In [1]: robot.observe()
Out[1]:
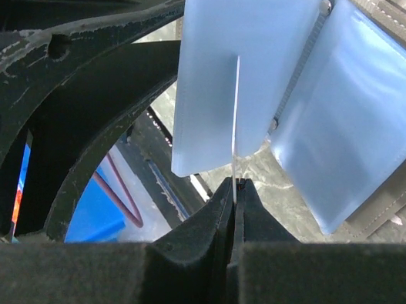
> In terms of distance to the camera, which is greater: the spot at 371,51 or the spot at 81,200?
the spot at 81,200
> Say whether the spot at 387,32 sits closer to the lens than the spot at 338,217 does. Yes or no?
yes
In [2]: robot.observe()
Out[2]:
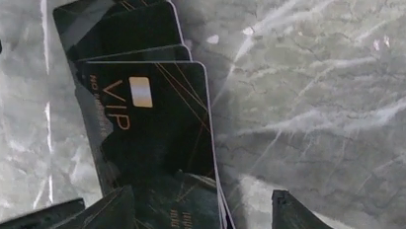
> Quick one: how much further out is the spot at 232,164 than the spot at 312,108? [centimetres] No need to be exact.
2 cm
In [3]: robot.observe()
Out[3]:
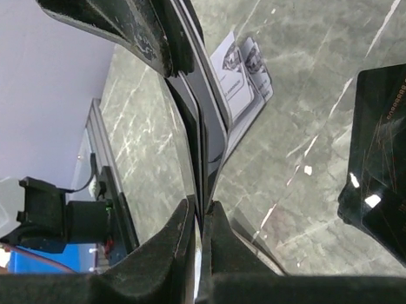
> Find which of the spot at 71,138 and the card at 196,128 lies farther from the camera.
the spot at 71,138
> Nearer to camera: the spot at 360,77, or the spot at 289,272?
the spot at 360,77
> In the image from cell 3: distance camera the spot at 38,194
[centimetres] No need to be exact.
50 cm
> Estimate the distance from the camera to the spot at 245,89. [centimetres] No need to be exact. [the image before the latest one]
15 cm
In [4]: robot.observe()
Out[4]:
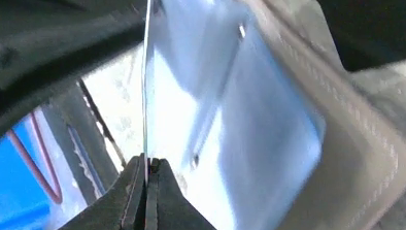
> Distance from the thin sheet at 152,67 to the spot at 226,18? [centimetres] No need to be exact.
7 cm
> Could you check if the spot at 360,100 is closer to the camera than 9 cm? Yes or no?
no
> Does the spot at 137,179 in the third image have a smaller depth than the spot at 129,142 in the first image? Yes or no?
no
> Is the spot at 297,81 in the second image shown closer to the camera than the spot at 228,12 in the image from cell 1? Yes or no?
no
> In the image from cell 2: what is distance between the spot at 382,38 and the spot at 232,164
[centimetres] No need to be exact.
7 cm
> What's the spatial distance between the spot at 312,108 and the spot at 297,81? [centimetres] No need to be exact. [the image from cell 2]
1 cm
